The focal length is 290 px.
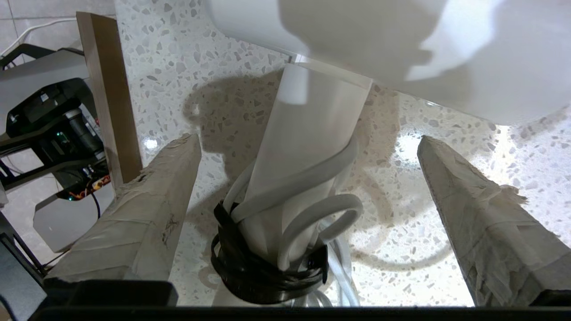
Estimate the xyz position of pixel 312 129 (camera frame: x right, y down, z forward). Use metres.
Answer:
(0.011, -0.013, 0.117)

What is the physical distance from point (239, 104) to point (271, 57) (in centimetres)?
3.2

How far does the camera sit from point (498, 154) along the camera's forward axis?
15.8 cm

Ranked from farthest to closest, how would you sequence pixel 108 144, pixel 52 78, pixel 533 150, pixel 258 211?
1. pixel 52 78
2. pixel 108 144
3. pixel 533 150
4. pixel 258 211

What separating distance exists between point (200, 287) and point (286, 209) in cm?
12.5

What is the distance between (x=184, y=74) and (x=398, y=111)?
4.77 inches

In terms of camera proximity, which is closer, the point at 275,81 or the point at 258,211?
the point at 258,211

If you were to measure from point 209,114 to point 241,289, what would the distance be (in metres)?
0.098

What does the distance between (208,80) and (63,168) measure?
102.1cm

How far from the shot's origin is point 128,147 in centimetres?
65.2

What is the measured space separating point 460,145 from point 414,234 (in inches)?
2.30

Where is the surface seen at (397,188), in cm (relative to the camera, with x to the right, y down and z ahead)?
(6.5, 1.5, 16.9)

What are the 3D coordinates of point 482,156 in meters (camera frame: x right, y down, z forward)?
(0.109, -0.004, 0.159)

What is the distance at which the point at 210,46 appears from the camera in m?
0.160

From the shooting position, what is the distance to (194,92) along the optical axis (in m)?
0.168

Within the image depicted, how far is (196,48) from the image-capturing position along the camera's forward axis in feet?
0.528

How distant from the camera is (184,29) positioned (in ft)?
0.521

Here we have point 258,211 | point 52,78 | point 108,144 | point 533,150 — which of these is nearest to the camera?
point 258,211

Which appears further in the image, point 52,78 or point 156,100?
point 52,78

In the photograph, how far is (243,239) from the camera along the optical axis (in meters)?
0.123

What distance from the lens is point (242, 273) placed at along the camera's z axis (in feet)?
0.395

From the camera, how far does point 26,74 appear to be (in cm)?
79.2

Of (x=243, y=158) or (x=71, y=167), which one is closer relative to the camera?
(x=243, y=158)
